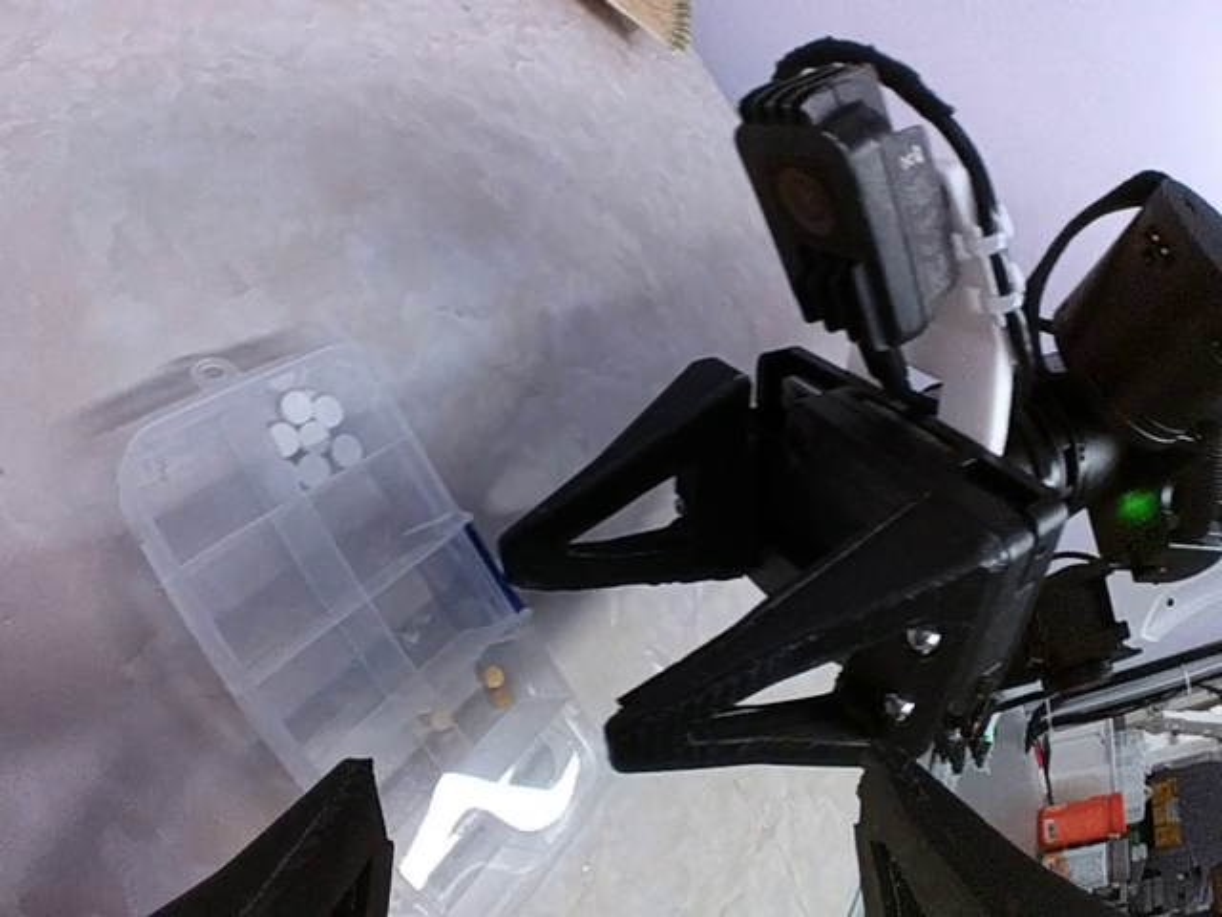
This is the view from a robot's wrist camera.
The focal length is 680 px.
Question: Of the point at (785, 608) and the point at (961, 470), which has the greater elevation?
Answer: The point at (961, 470)

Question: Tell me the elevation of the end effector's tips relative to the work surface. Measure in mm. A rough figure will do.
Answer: Roughly 72 millimeters

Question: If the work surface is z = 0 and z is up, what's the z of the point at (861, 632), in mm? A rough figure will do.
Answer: Roughly 100 millimeters

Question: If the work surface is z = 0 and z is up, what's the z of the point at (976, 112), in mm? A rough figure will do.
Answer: Roughly 193 millimeters

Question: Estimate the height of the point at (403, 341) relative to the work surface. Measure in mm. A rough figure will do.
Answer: Roughly 0 millimeters

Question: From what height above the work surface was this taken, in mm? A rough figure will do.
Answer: Roughly 145 millimeters

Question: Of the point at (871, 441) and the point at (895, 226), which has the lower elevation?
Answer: The point at (871, 441)

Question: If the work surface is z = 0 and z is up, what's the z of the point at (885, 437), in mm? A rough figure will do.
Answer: Roughly 105 millimeters

